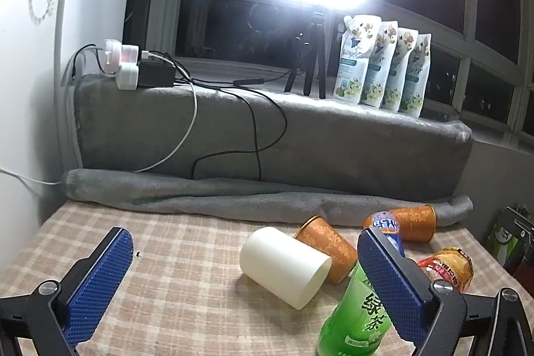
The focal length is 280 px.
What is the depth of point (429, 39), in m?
0.54
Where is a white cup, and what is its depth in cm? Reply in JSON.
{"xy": [284, 265], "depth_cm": 27.5}
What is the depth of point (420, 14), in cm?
105.8
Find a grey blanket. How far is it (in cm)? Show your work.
Position in the image: (232, 199)
Endpoints: (266, 222), (269, 182)
Span in pixels = √((269 - 266)² + (222 - 182)²) = 40 px
Real span ≈ 6.8 cm
Distance from the camera = focal length · real span / span in pixels = 280 · 6.8 / 40 = 47.6 cm
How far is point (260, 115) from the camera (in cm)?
43.6
